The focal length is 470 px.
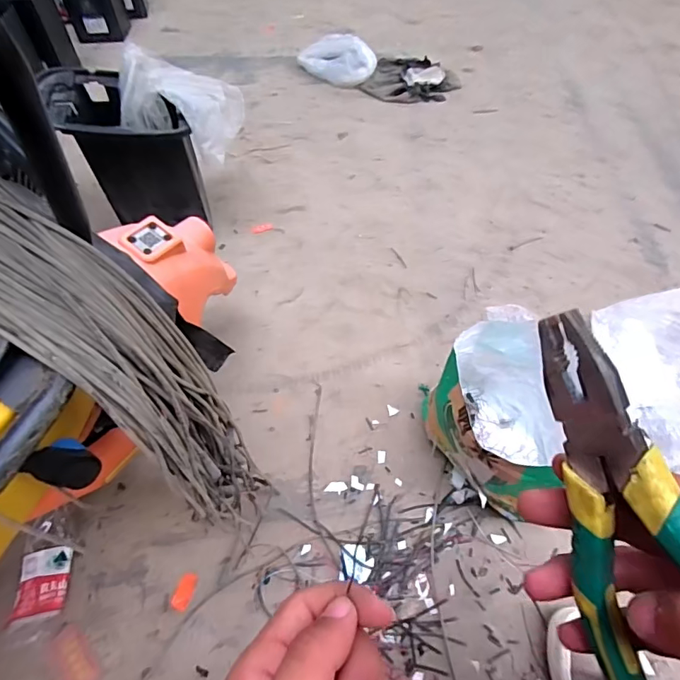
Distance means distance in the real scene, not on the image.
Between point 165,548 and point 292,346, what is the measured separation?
43.2 centimetres

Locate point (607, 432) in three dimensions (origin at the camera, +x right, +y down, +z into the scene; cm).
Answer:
(11.0, 3.8, 19.2)

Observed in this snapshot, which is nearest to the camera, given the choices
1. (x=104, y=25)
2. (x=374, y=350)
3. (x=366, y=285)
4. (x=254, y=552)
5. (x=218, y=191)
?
(x=254, y=552)

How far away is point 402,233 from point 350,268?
0.18 metres

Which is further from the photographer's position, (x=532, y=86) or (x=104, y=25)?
(x=104, y=25)

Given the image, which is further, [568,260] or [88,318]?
[568,260]

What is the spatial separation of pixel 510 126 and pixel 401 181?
1.530 feet

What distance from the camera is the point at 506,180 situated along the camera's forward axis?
4.246ft

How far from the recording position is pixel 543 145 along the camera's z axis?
140.7cm

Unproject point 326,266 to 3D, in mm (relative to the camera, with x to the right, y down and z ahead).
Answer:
(-31, -176, 1115)

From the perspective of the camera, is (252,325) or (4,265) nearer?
(4,265)

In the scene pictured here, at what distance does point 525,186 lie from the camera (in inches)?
50.35

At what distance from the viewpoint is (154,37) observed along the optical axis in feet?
6.34

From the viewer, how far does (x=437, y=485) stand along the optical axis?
79.7cm

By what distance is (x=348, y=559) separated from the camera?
721 millimetres

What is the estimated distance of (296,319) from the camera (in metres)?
1.01

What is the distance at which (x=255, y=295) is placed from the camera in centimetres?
105.4

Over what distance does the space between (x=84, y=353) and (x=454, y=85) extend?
1.72m

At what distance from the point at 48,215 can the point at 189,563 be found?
59.7cm

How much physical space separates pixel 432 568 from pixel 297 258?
2.398ft

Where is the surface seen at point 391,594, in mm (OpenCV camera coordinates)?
(78, 383, 703)

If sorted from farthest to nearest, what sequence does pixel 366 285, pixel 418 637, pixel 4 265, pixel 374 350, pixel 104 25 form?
1. pixel 104 25
2. pixel 366 285
3. pixel 374 350
4. pixel 418 637
5. pixel 4 265

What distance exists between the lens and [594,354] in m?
0.19
